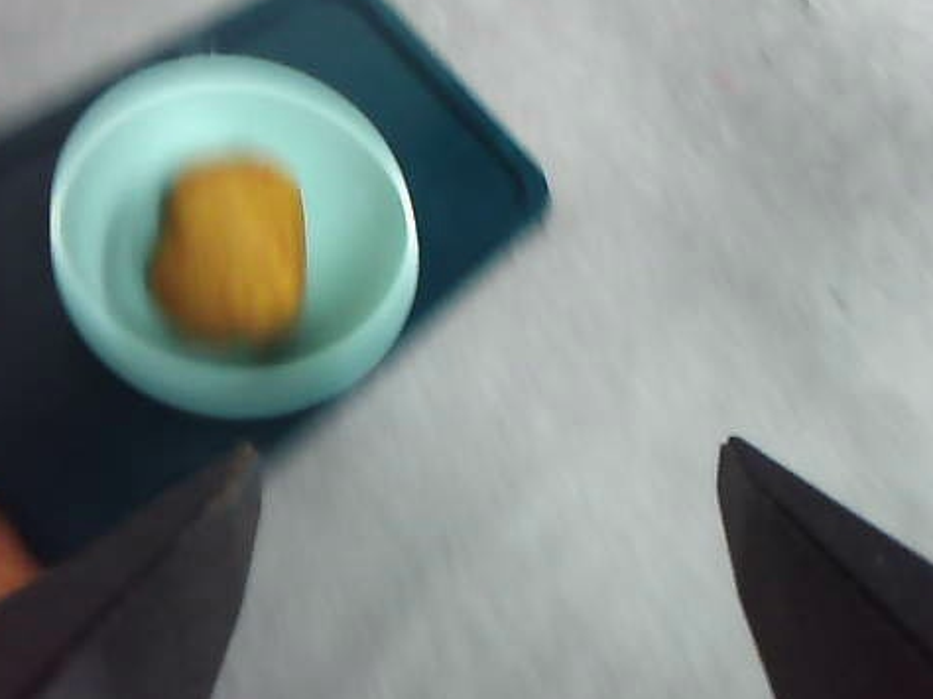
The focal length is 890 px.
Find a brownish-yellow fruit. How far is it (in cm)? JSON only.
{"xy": [227, 254], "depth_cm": 31.5}
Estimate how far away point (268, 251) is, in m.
0.320
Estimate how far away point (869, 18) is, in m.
0.569
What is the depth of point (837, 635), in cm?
8.8
